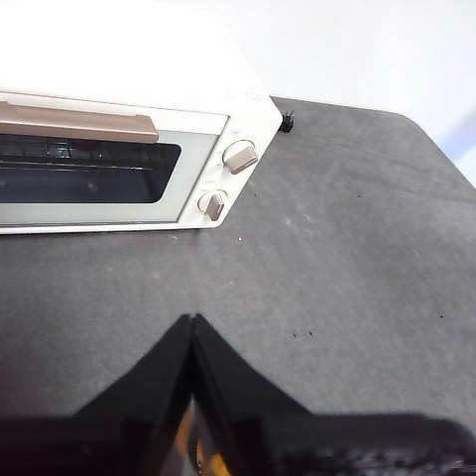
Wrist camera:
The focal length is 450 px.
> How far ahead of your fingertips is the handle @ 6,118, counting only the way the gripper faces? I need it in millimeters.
236 mm
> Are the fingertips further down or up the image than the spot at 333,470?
up
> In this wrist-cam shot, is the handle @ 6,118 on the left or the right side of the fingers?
left
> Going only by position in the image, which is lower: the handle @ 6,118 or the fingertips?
the fingertips
